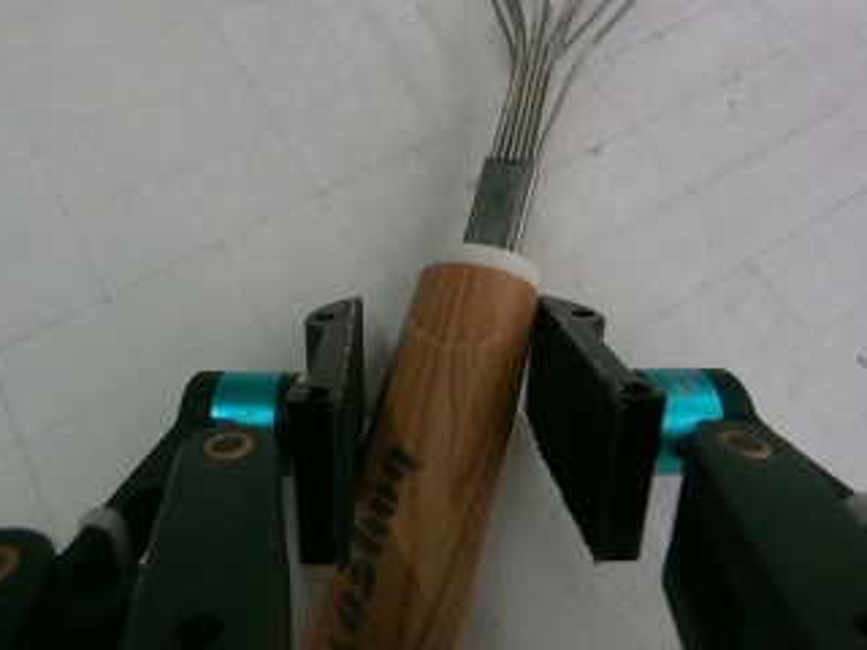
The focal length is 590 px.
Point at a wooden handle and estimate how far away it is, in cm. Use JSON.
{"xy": [396, 599], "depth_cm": 7.3}
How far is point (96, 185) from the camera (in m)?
0.125
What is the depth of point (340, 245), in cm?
12.2
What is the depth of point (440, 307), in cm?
8.5
